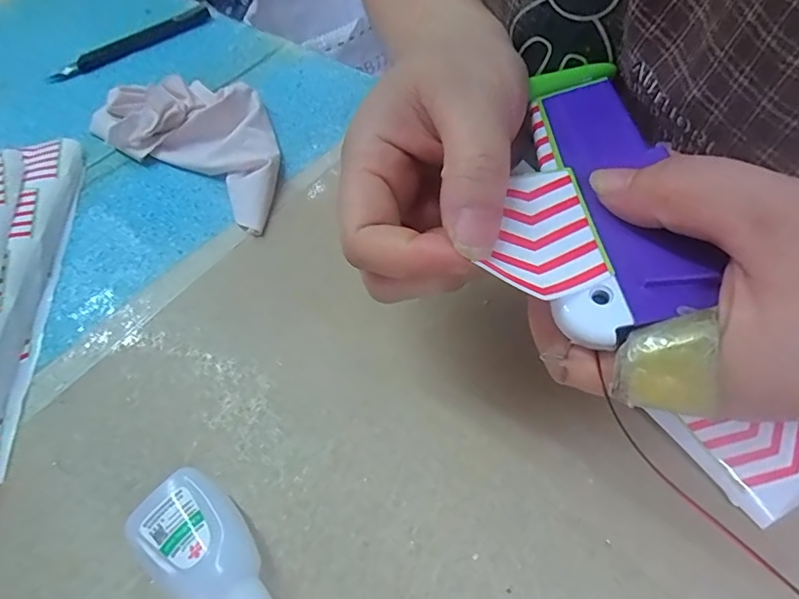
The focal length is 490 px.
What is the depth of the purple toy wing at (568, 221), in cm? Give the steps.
Endpoints: (530, 77), (666, 319)
Physical size ≈ 9.8 cm
Apparent size = √((666 − 530)² + (319 − 77)²) = 278 px
Distance from the camera = focal length × physical size / apparent size = 490 × 9.8 / 278 = 17.3 cm
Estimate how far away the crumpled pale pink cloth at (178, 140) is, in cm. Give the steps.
Endpoints: (108, 93), (274, 197)
Physical size ≈ 13.2 cm
Apparent size = √((274 − 108)² + (197 − 93)²) = 196 px
Distance from the camera = focal length × physical size / apparent size = 490 × 13.2 / 196 = 33.0 cm
